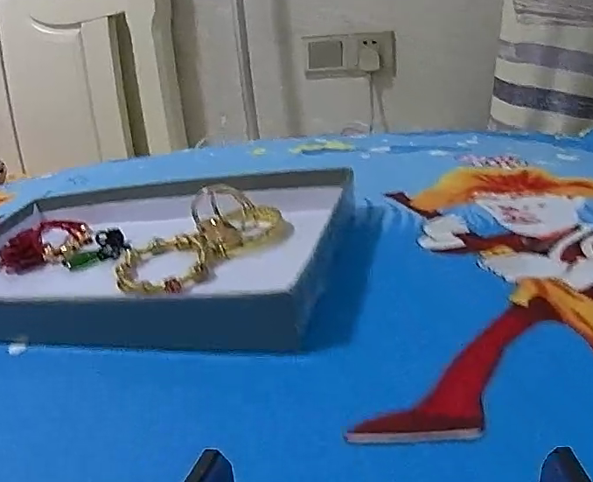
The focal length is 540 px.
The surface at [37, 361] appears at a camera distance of 26.9 cm.
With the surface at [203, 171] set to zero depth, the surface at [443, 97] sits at 46.3 cm.
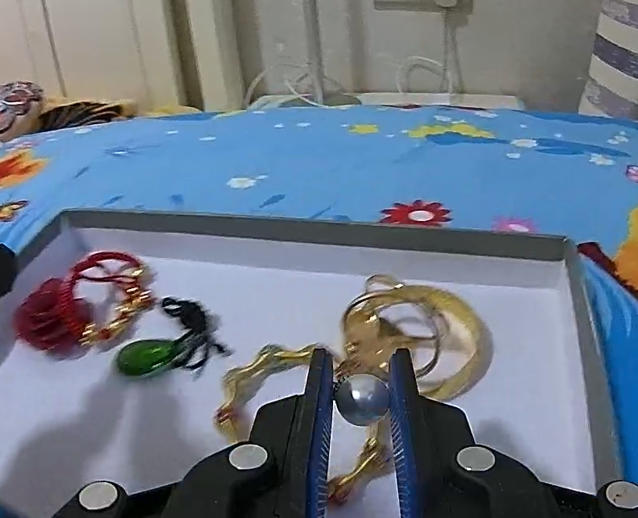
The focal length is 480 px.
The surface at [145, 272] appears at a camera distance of 25.8 cm.
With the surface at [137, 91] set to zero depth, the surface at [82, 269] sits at -69.4 cm.
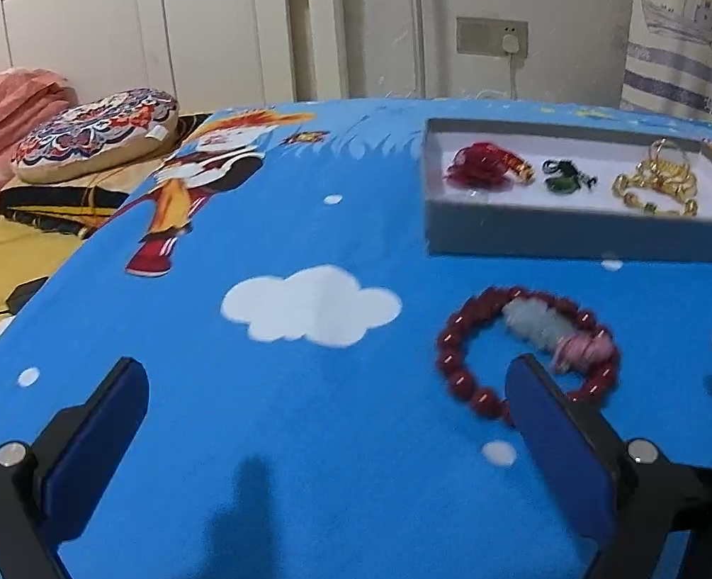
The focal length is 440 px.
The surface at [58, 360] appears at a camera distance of 18.1 cm.
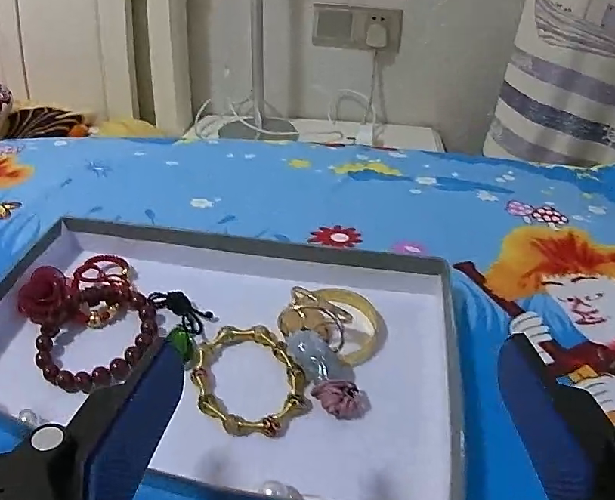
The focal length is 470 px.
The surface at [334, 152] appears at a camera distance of 48.5 cm.
